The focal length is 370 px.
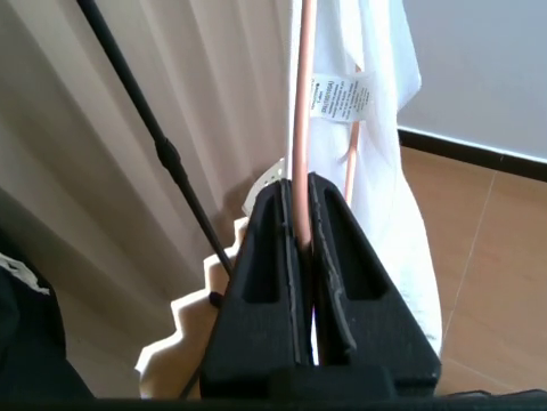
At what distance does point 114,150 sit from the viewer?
0.817 m

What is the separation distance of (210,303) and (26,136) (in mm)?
836

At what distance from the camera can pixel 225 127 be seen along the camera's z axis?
42.84 inches

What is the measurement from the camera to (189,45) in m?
0.873

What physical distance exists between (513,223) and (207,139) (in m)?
1.049

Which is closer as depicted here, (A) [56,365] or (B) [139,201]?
(A) [56,365]

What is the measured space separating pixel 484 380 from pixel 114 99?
116.3 cm

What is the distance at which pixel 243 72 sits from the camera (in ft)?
3.479

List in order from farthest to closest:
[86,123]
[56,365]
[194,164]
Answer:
[194,164] > [86,123] > [56,365]

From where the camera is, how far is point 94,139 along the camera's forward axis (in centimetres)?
76.8

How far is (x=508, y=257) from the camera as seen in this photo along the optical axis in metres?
1.187

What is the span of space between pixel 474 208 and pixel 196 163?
3.225ft

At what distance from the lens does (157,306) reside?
1147 mm

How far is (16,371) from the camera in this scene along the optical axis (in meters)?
0.389

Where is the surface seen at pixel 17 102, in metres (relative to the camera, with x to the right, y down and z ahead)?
(-0.435, -0.175, 0.618)

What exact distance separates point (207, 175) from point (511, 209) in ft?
3.428

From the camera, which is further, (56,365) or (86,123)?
(86,123)

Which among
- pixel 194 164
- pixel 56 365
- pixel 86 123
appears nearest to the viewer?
pixel 56 365

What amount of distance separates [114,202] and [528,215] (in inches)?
51.32

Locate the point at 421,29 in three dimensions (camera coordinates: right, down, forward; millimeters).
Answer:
(450, -538, 1129)

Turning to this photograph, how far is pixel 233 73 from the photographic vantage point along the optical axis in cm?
102.8

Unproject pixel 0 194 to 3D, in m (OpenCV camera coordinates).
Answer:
(-0.472, -0.019, 0.628)

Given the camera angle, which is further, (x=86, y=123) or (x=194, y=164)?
(x=194, y=164)
